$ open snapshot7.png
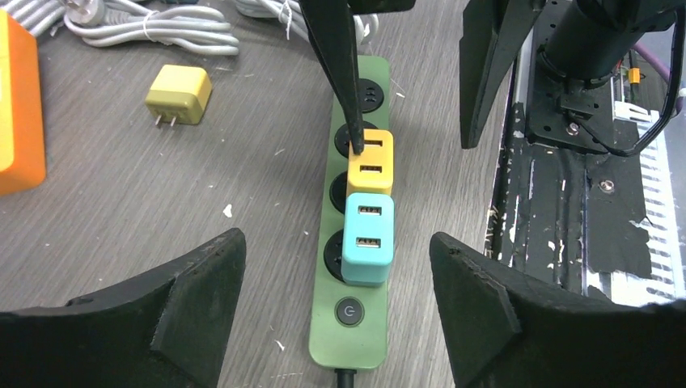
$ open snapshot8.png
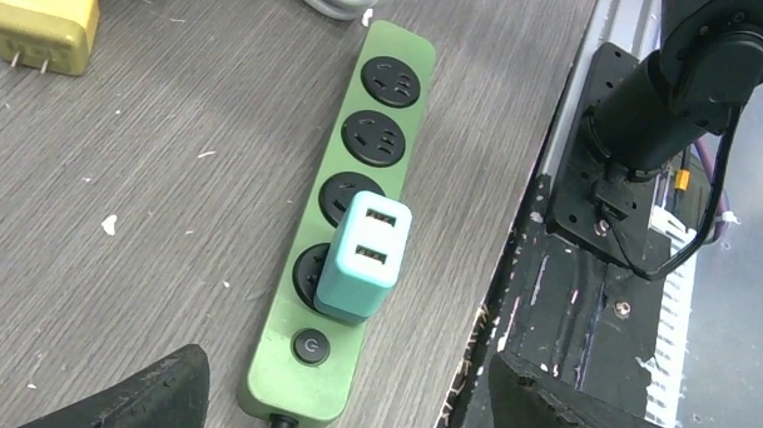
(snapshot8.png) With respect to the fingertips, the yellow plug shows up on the left side of the frame.
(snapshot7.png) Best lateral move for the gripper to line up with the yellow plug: left.
